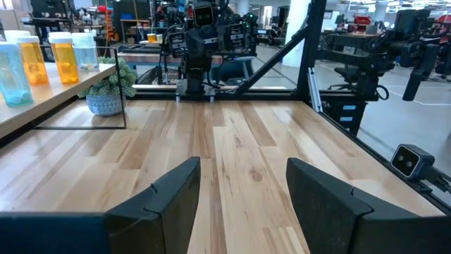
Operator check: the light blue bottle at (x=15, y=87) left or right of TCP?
Left.
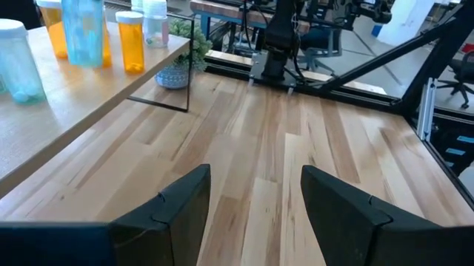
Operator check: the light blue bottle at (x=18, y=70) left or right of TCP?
Left.
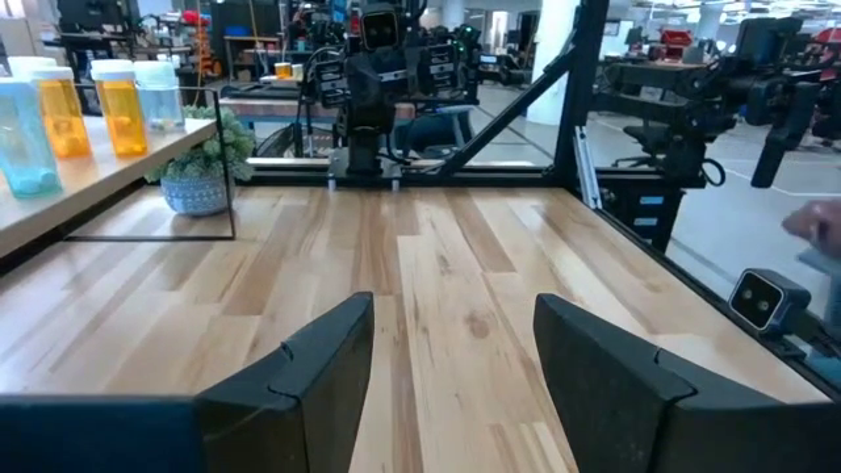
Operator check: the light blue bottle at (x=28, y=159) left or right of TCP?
Left.
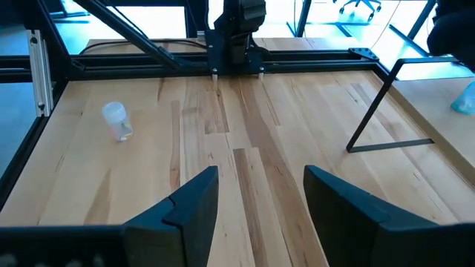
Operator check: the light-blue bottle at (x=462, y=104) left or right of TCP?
Right.
